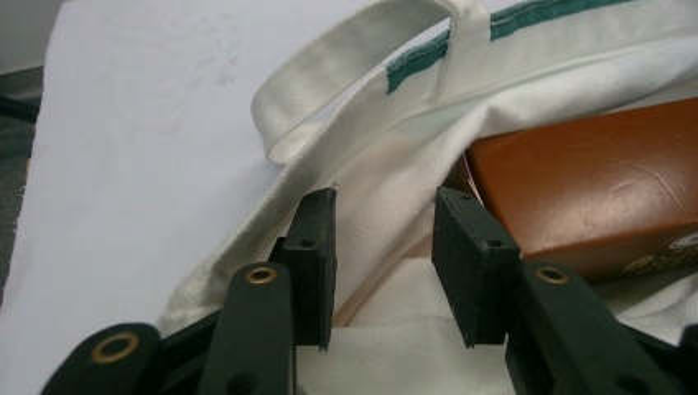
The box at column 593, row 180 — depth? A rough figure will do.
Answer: Depth: 115 mm.
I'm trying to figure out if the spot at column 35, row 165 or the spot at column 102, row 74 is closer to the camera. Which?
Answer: The spot at column 35, row 165 is closer.
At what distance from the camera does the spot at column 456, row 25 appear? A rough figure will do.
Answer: I'd say 112 mm.
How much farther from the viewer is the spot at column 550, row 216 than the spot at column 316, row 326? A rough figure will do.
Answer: Roughly 27 mm farther from the camera.
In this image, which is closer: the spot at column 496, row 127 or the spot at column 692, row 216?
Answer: The spot at column 692, row 216, it seems.
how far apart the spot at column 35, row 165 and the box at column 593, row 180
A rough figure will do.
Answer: That's roughly 278 mm.
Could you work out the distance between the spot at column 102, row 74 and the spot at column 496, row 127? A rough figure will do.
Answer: Estimated: 272 mm.
